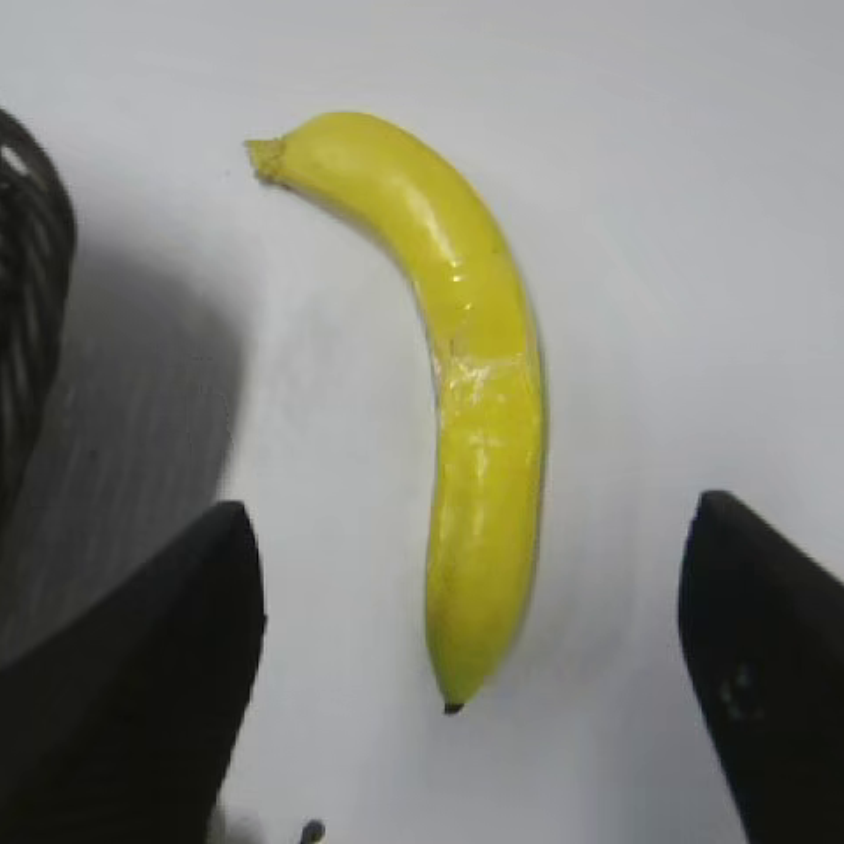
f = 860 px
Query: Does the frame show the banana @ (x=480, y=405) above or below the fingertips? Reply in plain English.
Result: The banana @ (x=480, y=405) appears above the fingertips in the frame.
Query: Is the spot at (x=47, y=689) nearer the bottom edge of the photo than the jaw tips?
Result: Yes.
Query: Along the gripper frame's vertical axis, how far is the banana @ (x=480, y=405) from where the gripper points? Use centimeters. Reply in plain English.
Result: Go 2.6 cm down.
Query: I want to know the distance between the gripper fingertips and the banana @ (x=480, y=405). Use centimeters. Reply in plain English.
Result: About 11.1 cm straight-line.
